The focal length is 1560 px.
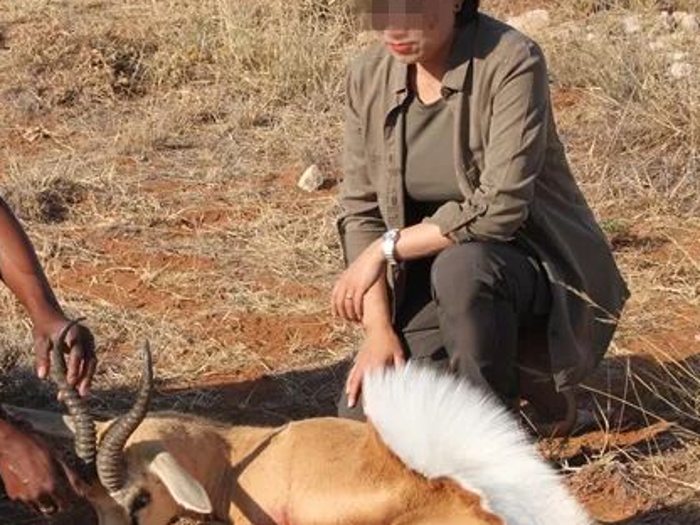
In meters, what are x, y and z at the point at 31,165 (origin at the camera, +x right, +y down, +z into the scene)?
(-1.59, -0.48, 7.71)

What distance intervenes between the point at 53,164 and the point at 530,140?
12.5ft

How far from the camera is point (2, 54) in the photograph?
9.30 m

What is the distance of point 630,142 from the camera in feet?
24.6

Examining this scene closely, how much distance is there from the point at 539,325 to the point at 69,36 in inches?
199

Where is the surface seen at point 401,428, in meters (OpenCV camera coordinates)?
(0.14, 0.45, 4.23)

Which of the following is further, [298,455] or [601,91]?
[601,91]

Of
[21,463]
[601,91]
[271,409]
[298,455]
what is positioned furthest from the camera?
[601,91]

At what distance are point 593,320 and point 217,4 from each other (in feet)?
16.7

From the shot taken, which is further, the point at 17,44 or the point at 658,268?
the point at 17,44

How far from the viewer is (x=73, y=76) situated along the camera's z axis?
8.80m

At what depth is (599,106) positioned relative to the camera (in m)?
7.93

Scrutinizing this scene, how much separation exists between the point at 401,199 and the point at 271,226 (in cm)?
229

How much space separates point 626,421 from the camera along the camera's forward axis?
5.29 metres

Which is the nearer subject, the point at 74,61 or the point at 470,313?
the point at 470,313

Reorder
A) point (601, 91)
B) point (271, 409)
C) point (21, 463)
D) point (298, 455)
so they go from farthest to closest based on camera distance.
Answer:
point (601, 91) → point (271, 409) → point (298, 455) → point (21, 463)

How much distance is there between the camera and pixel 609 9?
9.41 meters

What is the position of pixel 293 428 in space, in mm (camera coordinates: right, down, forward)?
(-174, 511, 4787)

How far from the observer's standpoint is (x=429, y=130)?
467 cm

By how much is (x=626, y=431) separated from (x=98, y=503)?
5.85ft

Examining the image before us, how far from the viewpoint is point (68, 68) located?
8939 millimetres

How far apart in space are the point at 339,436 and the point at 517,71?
3.89 ft

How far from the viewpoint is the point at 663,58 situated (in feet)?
27.0
